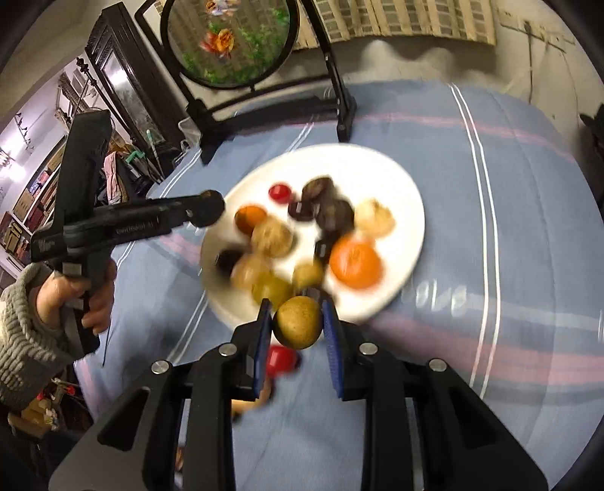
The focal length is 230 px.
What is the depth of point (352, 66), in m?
0.77
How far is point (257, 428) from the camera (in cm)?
16.1
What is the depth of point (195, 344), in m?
0.24
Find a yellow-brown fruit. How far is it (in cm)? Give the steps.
Position in the image: (298, 317)
Edge pixels: (298, 295), (298, 350)
Span in pixels = 350 - 295 = 55 px
True span ~ 2.8 cm
Depth = focal length * true span / span in pixels = 230 * 2.8 / 55 = 11.7 cm
